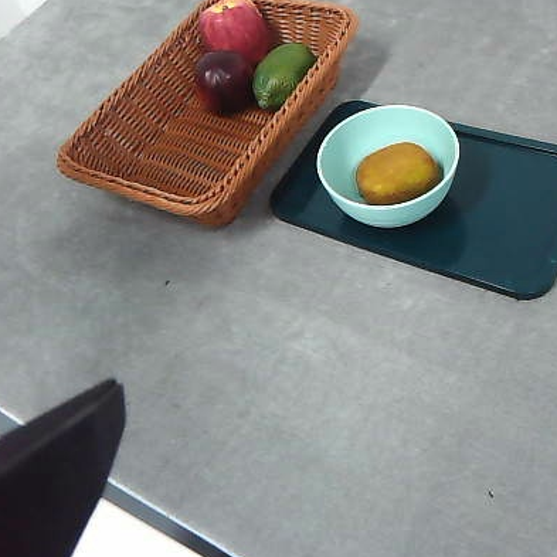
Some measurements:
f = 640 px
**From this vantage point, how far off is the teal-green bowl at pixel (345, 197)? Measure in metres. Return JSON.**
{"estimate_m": 0.552}

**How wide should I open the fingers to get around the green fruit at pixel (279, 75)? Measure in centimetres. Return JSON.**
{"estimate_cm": 4.3}

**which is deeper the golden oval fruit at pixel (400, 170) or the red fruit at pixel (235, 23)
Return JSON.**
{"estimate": "red fruit"}

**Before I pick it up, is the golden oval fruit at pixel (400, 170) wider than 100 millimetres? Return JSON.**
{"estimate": false}

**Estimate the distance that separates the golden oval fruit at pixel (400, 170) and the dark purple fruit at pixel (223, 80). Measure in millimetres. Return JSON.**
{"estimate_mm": 217}

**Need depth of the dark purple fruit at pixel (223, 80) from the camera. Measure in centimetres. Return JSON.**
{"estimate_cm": 63.0}

